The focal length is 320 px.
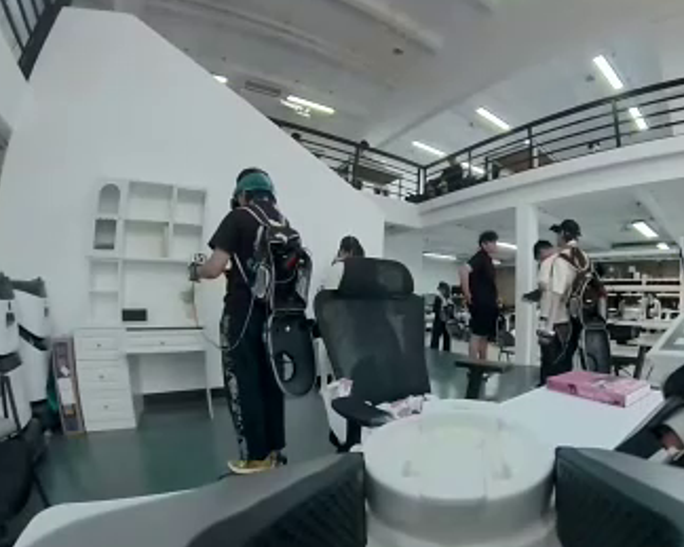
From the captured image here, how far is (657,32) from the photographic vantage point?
2771 mm

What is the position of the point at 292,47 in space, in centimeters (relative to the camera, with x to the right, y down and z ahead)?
(-133.5, -470.5, 638.5)

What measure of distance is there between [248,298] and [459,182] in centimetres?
525.8

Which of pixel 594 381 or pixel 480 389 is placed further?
pixel 480 389

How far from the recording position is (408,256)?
7.325m

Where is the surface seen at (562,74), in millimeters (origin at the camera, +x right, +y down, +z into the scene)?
(4108, -4318, 4953)

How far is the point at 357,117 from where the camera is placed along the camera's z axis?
8459 millimetres

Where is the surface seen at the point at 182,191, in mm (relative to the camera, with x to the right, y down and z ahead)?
(-1470, -739, 2985)

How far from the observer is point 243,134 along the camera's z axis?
131.00 inches

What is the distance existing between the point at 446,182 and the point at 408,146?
10.389ft

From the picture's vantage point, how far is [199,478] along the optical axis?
1.686 m

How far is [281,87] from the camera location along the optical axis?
296.62 inches

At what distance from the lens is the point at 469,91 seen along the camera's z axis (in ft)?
19.165

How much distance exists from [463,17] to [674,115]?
438.1 cm

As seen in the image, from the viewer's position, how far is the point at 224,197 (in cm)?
319.7

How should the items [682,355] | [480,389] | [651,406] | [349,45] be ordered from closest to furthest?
1. [682,355]
2. [651,406]
3. [480,389]
4. [349,45]

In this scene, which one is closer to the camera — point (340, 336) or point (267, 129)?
point (340, 336)

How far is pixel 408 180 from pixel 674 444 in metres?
6.895

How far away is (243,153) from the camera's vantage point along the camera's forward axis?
3313 mm

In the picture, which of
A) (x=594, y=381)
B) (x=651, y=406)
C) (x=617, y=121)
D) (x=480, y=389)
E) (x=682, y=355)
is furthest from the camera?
(x=617, y=121)

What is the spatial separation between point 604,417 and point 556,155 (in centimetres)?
561.4

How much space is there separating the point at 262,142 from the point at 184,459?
2.912 m

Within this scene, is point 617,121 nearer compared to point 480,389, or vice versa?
point 480,389
